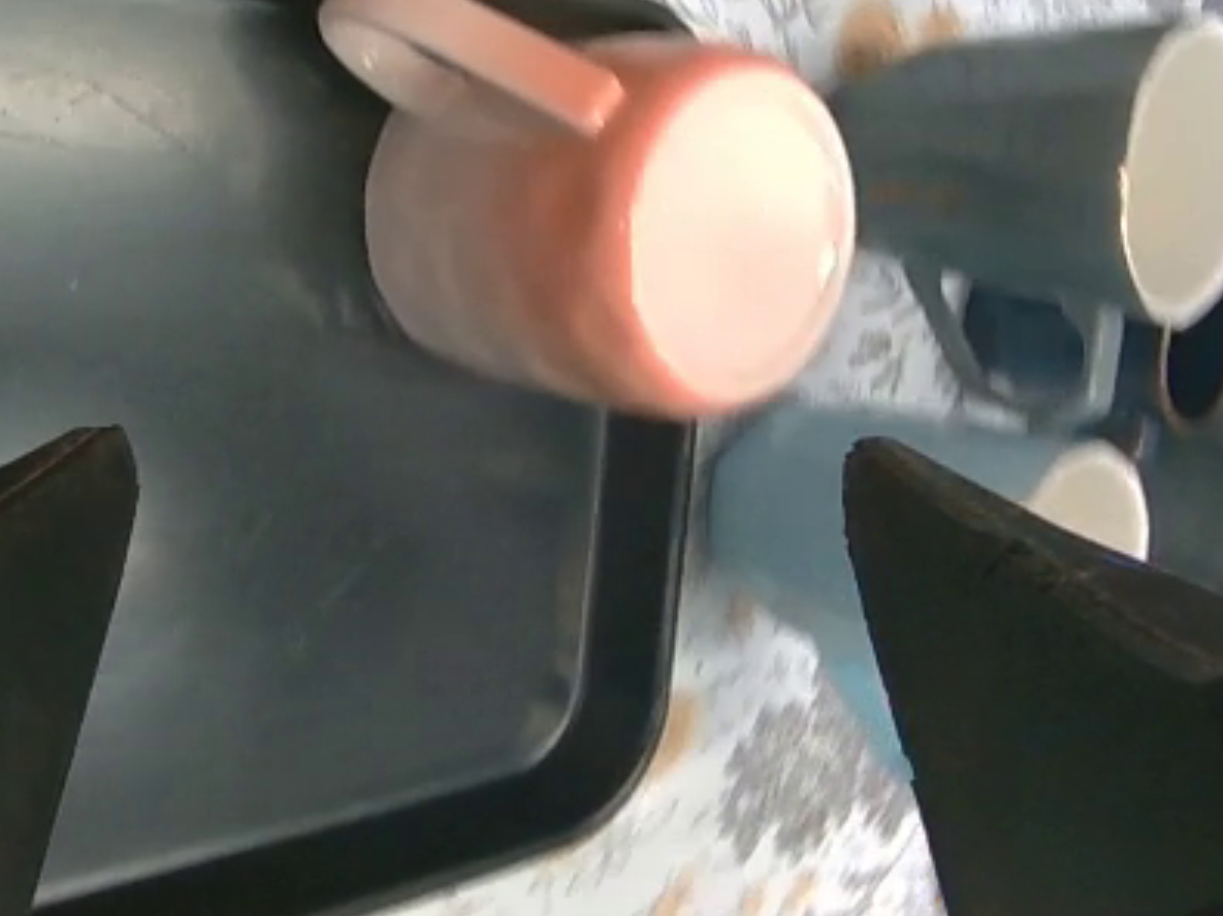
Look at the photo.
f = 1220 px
Question: If detections are sorted by top-left-origin y in ascending order, which comes first, the handle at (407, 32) or the pink ceramic mug?
A: the pink ceramic mug B: the handle
Answer: B

Question: If the handle drifted to the right in the image and the pink ceramic mug didn't move, would the two get closer horizontally?
A: no B: yes
Answer: B

Question: If sunlight bounced off a mirror at the handle and landed on the pink ceramic mug, which way in the frame would the reflected light travel, right or left?
A: left B: right
Answer: B

Question: If you crop this photo from the bottom edge upward, is the handle the last of the two to be cut away, compared with the pink ceramic mug?
A: no B: yes
Answer: B

